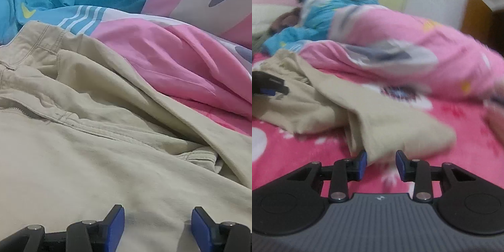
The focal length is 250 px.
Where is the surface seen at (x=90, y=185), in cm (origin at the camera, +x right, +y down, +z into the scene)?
(-2.5, 4.0, 16.6)

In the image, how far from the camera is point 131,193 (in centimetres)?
16.1

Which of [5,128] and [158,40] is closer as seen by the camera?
[5,128]

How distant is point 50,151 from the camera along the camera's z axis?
0.191 meters

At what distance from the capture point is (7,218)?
0.435 ft

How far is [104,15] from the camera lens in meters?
0.424

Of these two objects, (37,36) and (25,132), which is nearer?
(25,132)

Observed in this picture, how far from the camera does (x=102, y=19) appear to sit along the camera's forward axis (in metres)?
0.423

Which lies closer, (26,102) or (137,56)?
(26,102)

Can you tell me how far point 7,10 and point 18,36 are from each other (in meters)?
0.189

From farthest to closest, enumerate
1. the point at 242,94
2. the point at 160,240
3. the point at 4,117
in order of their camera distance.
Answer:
the point at 242,94
the point at 4,117
the point at 160,240

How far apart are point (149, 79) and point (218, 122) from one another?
0.124 metres

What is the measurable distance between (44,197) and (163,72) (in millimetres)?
285

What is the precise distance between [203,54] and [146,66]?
0.298 ft

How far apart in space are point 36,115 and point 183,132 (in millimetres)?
140

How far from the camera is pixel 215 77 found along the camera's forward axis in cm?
37.3

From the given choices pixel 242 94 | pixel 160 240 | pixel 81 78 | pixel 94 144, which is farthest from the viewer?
pixel 242 94

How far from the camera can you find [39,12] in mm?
488

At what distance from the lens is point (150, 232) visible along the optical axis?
0.138 m

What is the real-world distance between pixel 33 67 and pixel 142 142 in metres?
0.213

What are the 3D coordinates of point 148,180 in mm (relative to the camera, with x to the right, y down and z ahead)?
(15, 37, 167)

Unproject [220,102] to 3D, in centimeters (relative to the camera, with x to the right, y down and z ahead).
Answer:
(14.8, -3.9, 37.7)

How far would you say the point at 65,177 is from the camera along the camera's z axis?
0.169 metres
